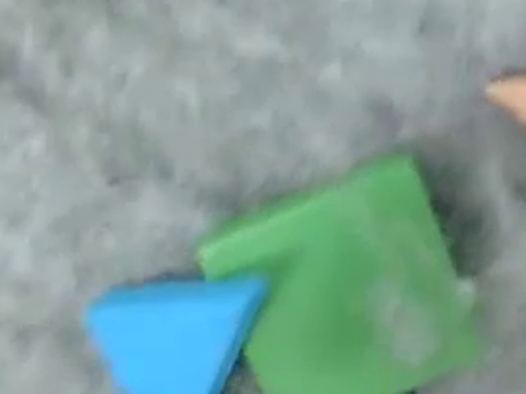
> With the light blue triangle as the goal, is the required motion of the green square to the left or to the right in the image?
left
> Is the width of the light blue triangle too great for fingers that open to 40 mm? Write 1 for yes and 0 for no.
0
